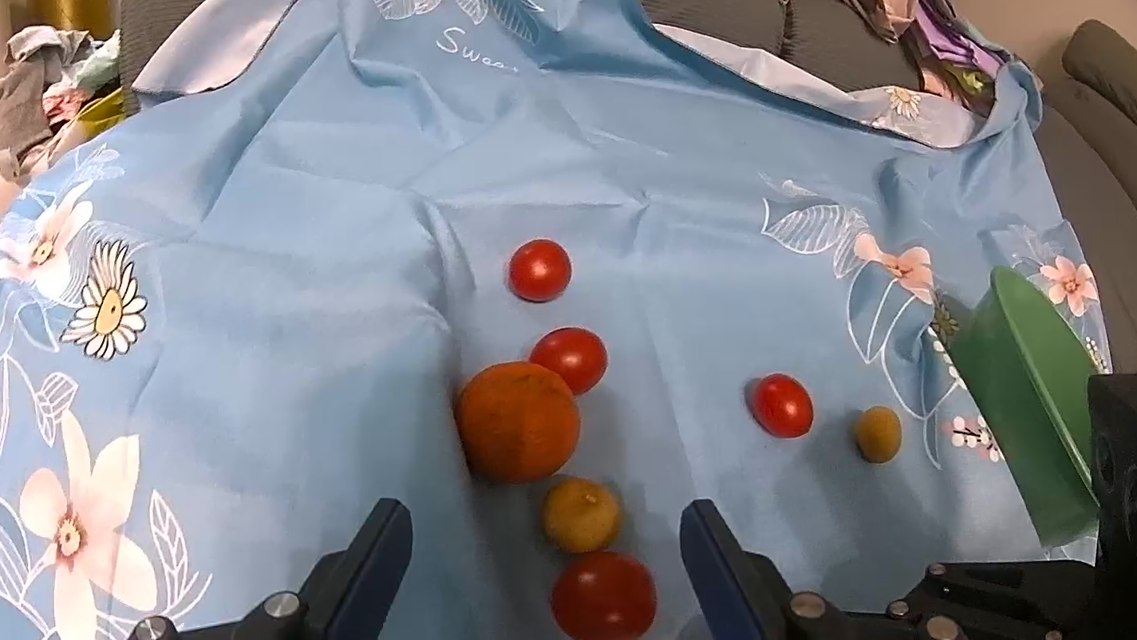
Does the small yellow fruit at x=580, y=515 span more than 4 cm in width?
No
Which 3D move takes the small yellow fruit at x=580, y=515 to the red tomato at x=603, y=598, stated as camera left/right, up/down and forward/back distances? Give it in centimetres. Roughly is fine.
right: 1 / down: 2 / back: 2
